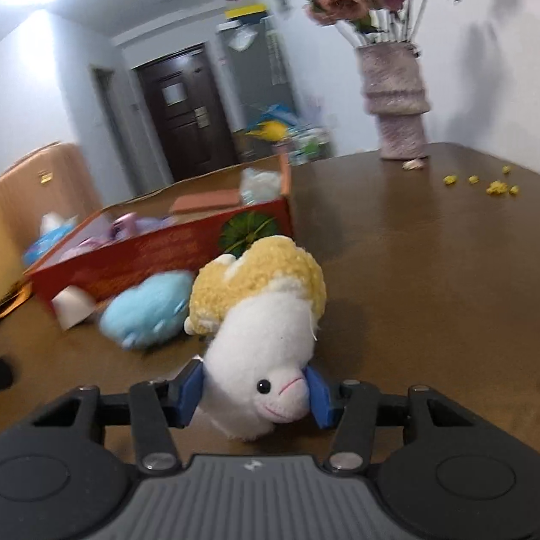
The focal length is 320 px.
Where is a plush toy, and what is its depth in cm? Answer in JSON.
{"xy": [264, 301], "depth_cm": 13.9}
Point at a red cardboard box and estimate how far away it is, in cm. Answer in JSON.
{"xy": [185, 245], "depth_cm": 28.4}
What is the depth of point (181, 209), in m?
0.420
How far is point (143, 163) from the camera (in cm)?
386.5
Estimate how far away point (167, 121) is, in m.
4.155
